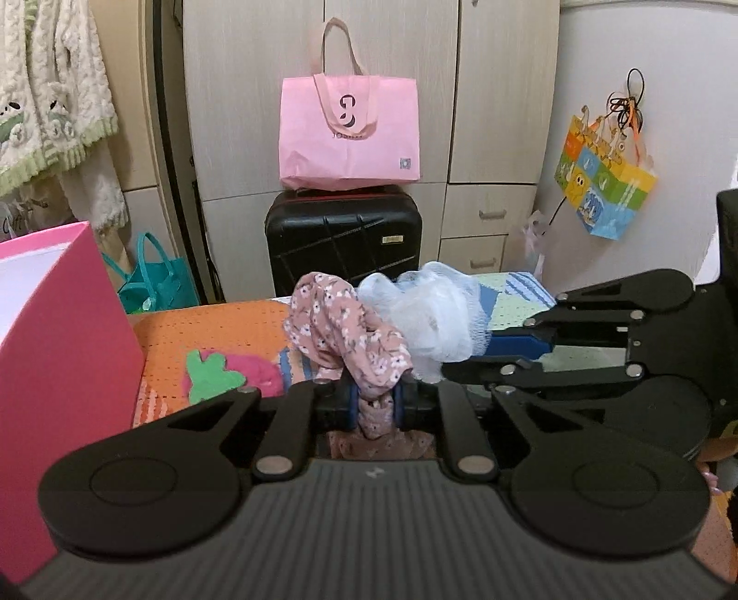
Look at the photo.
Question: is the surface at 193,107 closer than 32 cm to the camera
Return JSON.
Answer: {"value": false}

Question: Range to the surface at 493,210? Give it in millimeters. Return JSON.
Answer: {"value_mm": 1060}

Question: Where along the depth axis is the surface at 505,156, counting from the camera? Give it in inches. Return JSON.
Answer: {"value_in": 37.5}

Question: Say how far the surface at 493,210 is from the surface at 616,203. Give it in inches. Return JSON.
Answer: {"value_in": 19.0}

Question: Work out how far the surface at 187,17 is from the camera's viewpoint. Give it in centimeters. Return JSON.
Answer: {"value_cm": 54.6}

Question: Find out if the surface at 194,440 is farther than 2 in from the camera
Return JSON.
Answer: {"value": true}

